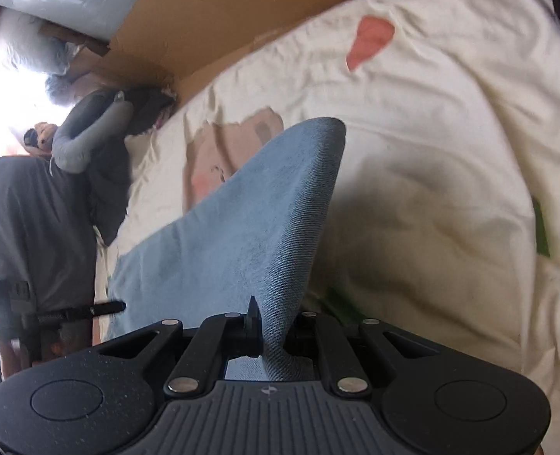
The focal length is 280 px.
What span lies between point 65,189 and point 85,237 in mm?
151

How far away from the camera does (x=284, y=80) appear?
12.51 inches

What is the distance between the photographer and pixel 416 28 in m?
0.198

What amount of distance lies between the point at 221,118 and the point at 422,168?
0.987 ft

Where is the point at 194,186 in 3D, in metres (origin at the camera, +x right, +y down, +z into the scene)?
(-0.122, -0.060, 0.403)

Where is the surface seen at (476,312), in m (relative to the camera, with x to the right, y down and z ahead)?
(0.117, 0.048, 0.137)

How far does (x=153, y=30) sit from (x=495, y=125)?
1.951 ft

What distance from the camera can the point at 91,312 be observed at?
30.8 cm

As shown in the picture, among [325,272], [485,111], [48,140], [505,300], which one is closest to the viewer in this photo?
[505,300]

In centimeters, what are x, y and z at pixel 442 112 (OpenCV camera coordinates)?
(11.9, -8.6, 17.5)

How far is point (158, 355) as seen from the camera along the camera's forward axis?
6.6cm

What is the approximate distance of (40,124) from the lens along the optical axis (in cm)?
62.3

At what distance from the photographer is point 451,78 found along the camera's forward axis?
17.1 centimetres

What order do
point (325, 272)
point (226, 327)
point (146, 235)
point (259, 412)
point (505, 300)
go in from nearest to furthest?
point (259, 412) < point (226, 327) < point (505, 300) < point (325, 272) < point (146, 235)

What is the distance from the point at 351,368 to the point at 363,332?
0.022m

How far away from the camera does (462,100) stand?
163 millimetres

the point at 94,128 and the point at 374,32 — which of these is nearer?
the point at 374,32

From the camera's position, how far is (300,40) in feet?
1.038

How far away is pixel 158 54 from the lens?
530mm

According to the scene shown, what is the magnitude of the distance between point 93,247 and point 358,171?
782mm

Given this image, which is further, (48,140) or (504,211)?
(48,140)

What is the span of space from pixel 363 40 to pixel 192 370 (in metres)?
0.310

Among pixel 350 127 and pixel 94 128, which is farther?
pixel 94 128
